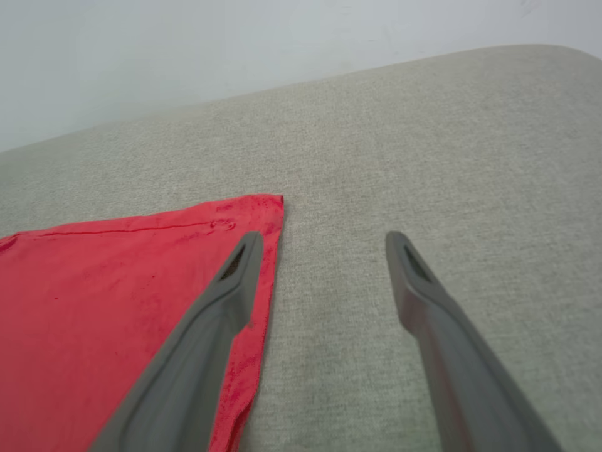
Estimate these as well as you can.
Say which is more distant from the camera: the spot at (57, 175) or the spot at (473, 190).
The spot at (57, 175).

What's the camera depth reading for the spot at (131, 265)?
19.6 centimeters.

From the camera, how far is the spot at (519, 212)?
16.7 centimeters.

Quick one: depth of the spot at (578, 240)?
15.0 centimeters.

In this picture, how far from the camera is the spot at (25, 335)?
18.0 centimeters.

Find the distance between the spot at (382, 146) and the camera.
22.6 centimeters.

Please estimate how far the spot at (25, 335) lies from the spot at (57, 175).
18.6 centimeters.

What is the Euclidean distance between the spot at (473, 190) and the spot at (519, 212)?
2.8 centimeters.

